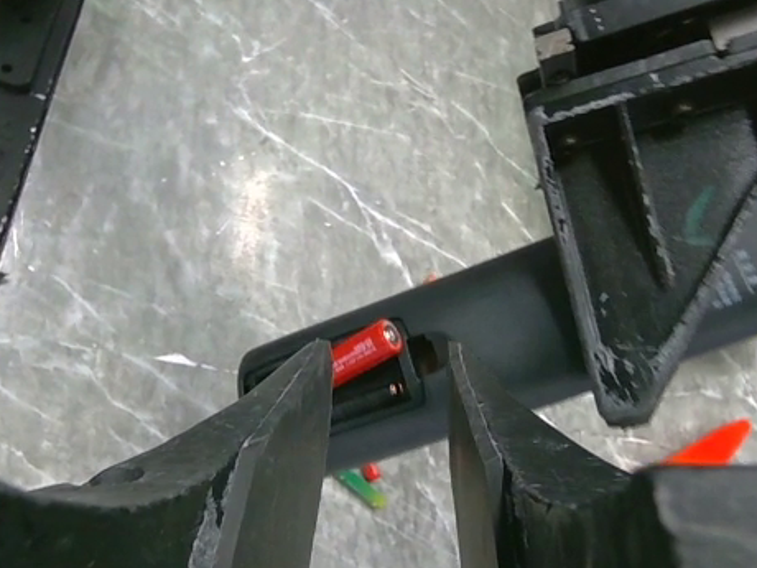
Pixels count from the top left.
Q1. Camera-to-red battery @ <361, 353> range? In cm, please.
A1. 18.6 centimetres

Q2. is it lined up with the red battery @ <361, 353> within 1 centimetre or not
(Y/N)
A2. N

